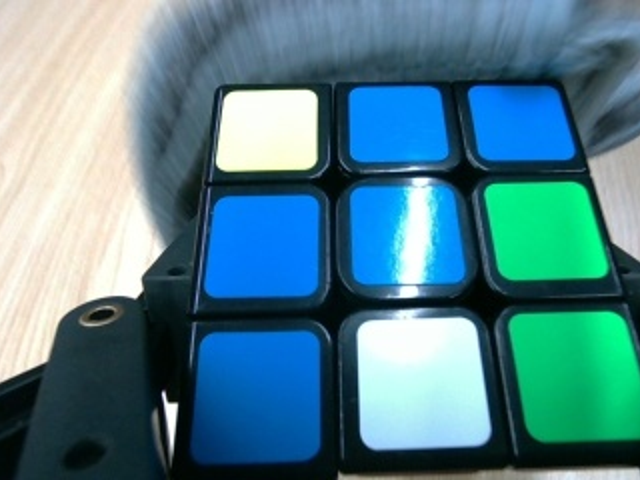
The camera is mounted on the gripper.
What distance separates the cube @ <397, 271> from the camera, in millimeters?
Estimated at 69 millimeters.

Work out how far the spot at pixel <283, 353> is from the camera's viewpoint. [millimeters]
Looks like 66 millimeters.

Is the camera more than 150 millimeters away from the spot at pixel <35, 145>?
Yes.

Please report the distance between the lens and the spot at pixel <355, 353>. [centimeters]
Close to 6.4 centimeters.

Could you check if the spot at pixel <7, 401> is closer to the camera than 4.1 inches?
Yes.

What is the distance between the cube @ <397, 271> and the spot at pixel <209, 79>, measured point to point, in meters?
roughly 0.067 meters

